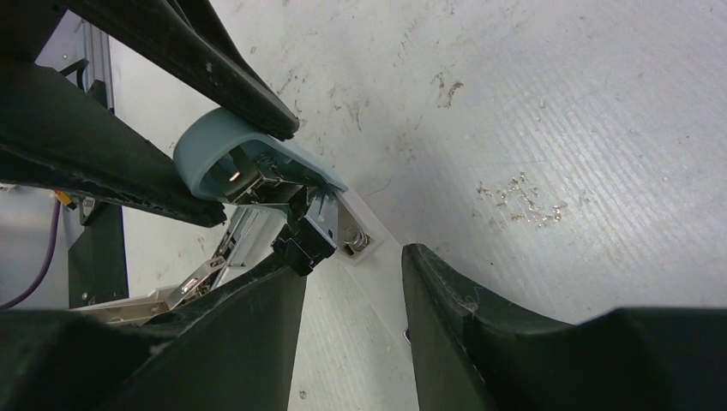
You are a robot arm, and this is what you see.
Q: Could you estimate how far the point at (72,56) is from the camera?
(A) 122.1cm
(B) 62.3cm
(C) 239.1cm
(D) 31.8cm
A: B
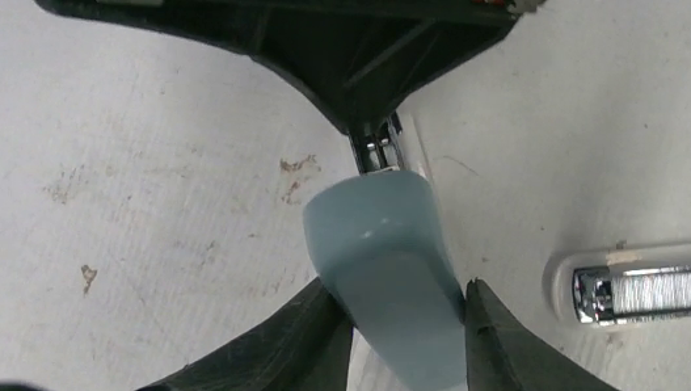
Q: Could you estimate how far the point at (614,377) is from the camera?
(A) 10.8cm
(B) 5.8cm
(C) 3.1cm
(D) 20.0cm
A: D
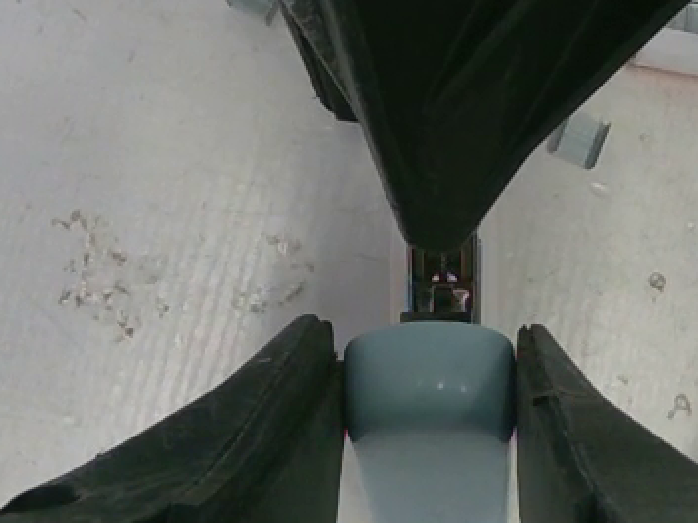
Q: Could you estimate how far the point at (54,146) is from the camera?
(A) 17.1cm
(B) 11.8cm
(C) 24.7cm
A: C
